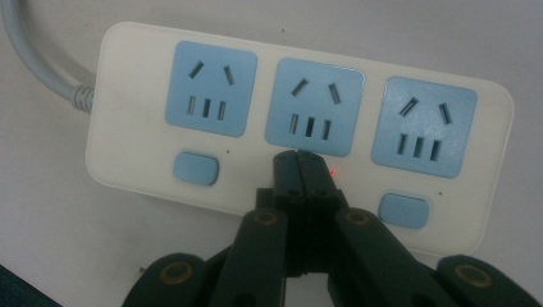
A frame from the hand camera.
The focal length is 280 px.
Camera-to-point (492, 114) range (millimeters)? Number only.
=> 102
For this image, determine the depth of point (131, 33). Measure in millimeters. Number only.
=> 113
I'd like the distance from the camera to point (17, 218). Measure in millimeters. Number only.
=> 153
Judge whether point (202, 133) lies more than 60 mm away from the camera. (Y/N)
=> Y.
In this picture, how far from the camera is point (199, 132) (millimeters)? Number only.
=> 112
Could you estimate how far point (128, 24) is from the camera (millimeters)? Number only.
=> 113
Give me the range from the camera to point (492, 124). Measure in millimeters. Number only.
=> 102
